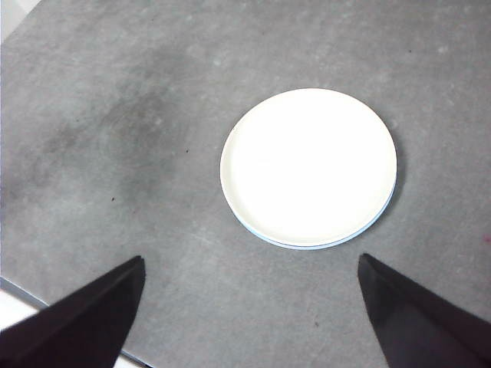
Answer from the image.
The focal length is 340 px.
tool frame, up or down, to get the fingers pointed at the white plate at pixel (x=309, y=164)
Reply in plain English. For pointing at the white plate at pixel (x=309, y=164), the required vertical shift in the end effector's frame is down.
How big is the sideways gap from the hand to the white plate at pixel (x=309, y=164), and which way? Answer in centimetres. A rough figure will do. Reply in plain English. For the fingers to line up with the white plate at pixel (x=309, y=164), the hand should shift 7cm right.
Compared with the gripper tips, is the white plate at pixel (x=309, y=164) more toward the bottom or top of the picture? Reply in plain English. The white plate at pixel (x=309, y=164) is nearer the top of the picture than the gripper tips.
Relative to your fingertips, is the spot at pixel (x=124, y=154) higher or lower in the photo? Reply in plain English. In the photo, the spot at pixel (x=124, y=154) appears higher than the fingertips.
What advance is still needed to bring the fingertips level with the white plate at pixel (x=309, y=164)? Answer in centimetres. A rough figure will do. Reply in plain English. The remaining forward travel before the fingers are even with the white plate at pixel (x=309, y=164) is 31cm.
